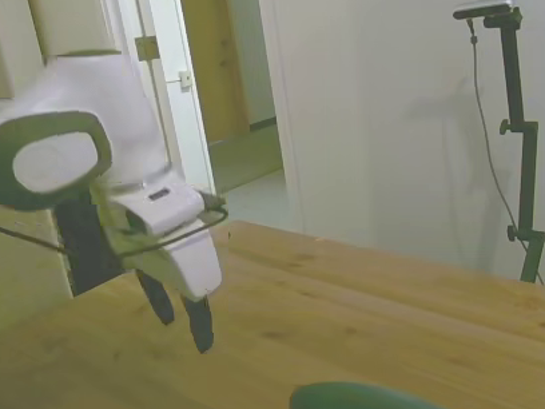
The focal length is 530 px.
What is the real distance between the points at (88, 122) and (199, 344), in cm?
28.6
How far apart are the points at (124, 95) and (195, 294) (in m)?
0.21
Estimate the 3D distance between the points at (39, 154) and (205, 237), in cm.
17.2
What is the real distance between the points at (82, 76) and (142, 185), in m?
0.12
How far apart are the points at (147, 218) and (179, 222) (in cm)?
3.1
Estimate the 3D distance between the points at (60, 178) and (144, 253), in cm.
15.6
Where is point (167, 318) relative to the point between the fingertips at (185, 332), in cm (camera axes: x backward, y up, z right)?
-2.6, 0.9, -2.9
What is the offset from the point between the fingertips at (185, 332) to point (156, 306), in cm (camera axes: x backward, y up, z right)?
-1.3, 2.8, -3.8
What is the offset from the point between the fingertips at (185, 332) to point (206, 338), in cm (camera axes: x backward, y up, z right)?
3.7, 0.4, 3.4
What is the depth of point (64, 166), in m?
0.46
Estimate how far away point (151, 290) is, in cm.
65.2
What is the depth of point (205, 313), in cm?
59.6
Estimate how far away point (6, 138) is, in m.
0.44
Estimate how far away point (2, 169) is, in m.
0.44
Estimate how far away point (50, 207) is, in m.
0.47
